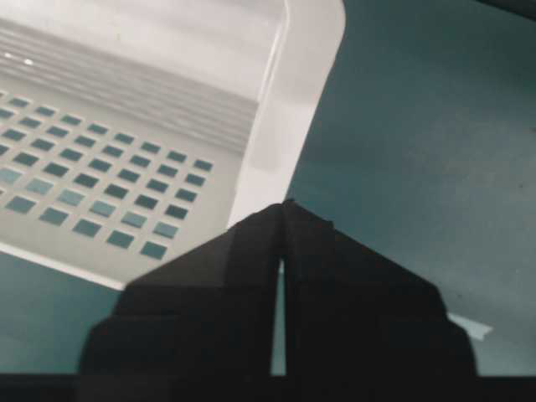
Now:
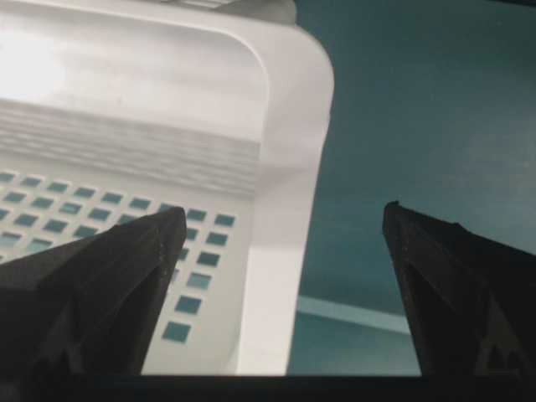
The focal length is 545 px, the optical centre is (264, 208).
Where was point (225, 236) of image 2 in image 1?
[203, 179]
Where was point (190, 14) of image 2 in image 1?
out of view
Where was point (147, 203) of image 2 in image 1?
[131, 139]
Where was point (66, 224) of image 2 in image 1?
[53, 144]
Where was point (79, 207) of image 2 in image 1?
[66, 132]
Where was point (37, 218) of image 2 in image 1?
[24, 135]
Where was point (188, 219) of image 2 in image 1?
[169, 159]
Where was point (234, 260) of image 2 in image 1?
[210, 200]
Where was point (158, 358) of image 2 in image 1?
[136, 272]
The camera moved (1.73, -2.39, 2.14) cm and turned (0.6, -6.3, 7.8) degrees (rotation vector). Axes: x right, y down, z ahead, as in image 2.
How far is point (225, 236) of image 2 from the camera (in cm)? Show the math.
Same point in image 1: (203, 179)
Lens distortion: small
Corrected for the turn = (203, 179) rotated by (-0.6, 6.3, -7.8) degrees = (260, 189)
Disparity in y = 189 - 236 = -47 px
Pixels from centre = 189 - 208 = -19 px
Depth = (focal length · move down - pixels from centre · move ahead) / disparity = (545 · (-2.39) - (-19) · 2.14) / (-47) = (-1302.55 - (-40.66)) / (-47) = -1261.89 / (-47) = 26.8 cm
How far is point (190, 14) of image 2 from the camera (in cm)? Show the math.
Same point in image 1: out of view, so can't triangulate
Estimated depth ≈ 13.4 cm
